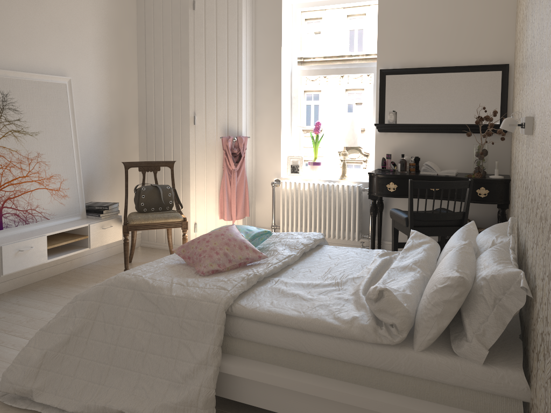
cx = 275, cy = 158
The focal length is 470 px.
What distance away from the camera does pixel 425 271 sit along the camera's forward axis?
2245 millimetres

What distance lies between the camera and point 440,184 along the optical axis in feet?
10.7

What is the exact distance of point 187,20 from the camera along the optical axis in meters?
4.39

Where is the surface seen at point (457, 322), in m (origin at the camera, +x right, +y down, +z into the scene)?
(0.70, 0.63, 1.82)

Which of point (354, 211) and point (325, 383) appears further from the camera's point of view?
point (354, 211)

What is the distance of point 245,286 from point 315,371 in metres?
0.46

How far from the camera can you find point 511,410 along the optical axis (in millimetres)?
1537

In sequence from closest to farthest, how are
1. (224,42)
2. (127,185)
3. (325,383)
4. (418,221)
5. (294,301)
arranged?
(325,383), (294,301), (418,221), (127,185), (224,42)

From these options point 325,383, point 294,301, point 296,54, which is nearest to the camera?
point 325,383

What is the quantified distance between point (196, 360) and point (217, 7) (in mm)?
3419

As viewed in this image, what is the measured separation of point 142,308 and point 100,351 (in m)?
0.26

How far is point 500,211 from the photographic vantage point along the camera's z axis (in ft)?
12.2

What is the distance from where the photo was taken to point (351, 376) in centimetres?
176

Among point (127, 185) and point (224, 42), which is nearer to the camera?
point (127, 185)

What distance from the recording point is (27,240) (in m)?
3.24

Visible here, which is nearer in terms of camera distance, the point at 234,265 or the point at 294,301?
the point at 294,301

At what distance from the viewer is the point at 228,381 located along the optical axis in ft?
6.37

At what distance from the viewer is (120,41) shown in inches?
175

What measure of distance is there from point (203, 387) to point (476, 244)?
4.63 feet

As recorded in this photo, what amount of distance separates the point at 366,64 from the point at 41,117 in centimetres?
293

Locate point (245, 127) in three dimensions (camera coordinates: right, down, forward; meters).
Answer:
(-0.30, -0.31, 4.71)

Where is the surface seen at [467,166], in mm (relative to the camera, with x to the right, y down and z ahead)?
(1651, 66, 4076)

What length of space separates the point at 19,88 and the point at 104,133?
933mm
